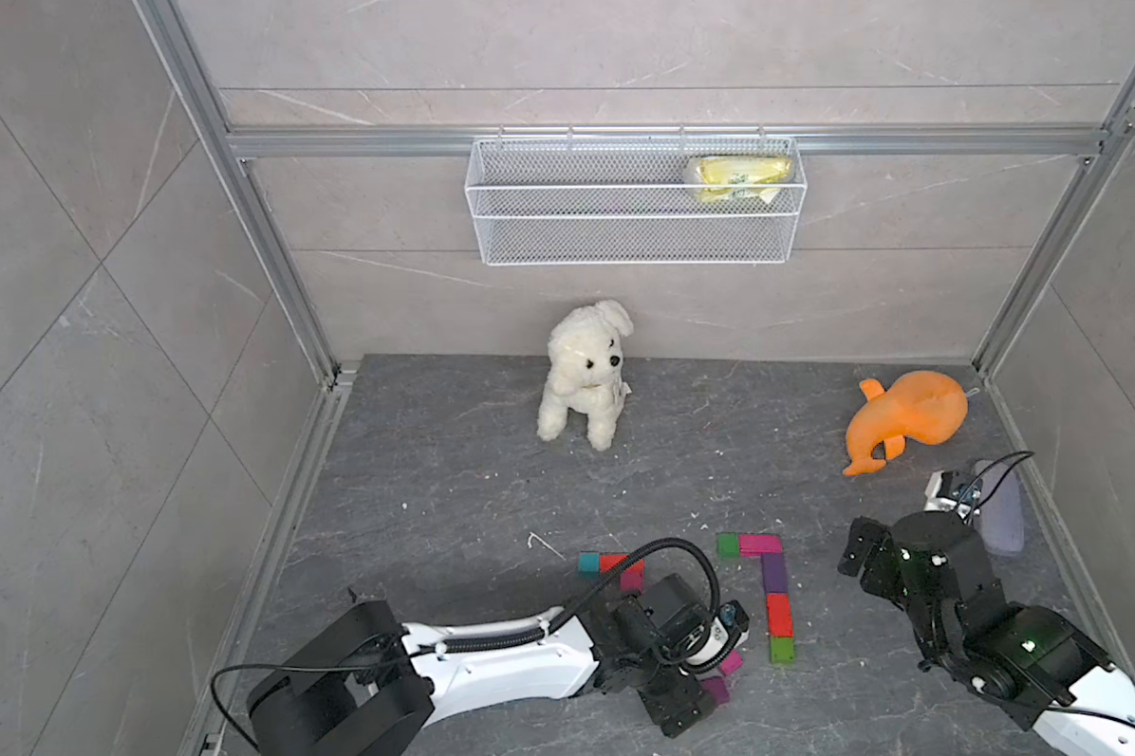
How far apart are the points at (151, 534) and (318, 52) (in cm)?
62.5
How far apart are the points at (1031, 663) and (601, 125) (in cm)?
78.7
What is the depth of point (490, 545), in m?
1.01
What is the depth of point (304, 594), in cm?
96.0
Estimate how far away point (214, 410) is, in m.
0.95
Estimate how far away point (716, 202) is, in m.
0.91
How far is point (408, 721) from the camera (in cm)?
43.2
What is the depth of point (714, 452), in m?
1.11
